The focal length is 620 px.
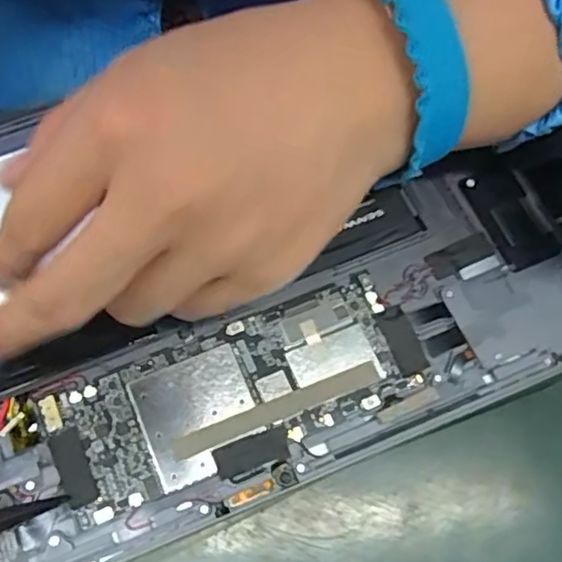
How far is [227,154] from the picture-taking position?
0.158 meters

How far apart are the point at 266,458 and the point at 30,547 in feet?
0.265

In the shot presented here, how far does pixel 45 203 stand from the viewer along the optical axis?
0.521ft

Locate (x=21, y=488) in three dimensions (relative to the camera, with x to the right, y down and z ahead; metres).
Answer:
(-0.086, 0.068, 0.193)

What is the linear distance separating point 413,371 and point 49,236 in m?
0.131

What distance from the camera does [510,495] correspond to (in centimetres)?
23.7

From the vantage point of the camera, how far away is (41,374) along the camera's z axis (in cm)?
20.5

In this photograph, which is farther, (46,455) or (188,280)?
(46,455)

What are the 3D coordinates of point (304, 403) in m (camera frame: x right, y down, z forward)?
(0.007, 0.042, 0.215)

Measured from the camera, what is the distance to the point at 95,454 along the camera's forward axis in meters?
0.199

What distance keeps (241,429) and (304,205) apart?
8.1 cm

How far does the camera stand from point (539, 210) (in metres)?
0.248

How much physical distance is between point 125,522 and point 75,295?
8.3cm

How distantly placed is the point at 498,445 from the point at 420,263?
2.82 inches

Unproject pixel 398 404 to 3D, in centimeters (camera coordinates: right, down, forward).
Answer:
(3.8, 4.2, 21.9)

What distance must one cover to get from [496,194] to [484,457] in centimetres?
9.8

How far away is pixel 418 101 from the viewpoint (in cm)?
18.3

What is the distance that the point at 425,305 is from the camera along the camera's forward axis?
0.233 meters

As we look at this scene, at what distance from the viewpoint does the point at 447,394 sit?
0.729 ft
